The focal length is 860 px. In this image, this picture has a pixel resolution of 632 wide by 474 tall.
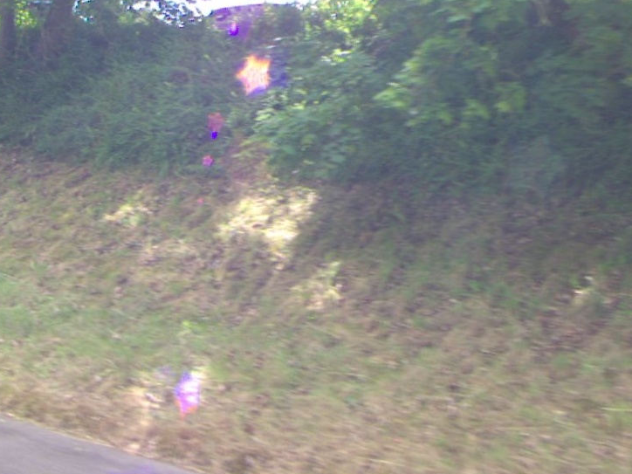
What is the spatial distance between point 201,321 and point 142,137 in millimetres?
4729

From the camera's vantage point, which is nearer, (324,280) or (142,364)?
(142,364)

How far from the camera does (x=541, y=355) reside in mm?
7090

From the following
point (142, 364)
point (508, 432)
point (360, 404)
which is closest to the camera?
point (508, 432)

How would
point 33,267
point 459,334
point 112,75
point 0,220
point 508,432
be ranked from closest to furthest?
point 508,432
point 459,334
point 33,267
point 0,220
point 112,75

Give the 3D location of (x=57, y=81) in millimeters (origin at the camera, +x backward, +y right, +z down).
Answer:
(-13313, -4123, -2389)

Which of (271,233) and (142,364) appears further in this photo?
(271,233)

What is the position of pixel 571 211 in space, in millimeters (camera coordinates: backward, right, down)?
(-9315, 2562, -246)

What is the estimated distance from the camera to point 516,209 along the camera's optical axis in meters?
9.54

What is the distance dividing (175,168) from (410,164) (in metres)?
3.05

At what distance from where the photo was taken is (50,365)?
6.72 metres

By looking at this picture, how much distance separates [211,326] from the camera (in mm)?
7656

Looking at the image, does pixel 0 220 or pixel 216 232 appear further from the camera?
pixel 0 220

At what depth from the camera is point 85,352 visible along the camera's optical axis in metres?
6.83

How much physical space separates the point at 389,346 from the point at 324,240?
216 cm

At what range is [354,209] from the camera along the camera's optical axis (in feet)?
32.3

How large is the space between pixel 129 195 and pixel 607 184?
548cm

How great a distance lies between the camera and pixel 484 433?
18.9 ft

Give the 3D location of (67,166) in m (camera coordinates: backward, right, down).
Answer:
(-11.78, -3.49, -0.96)

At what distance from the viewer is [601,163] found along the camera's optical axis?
9.63m

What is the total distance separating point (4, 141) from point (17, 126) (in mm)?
381

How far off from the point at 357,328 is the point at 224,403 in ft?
5.78

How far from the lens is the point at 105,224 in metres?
9.79
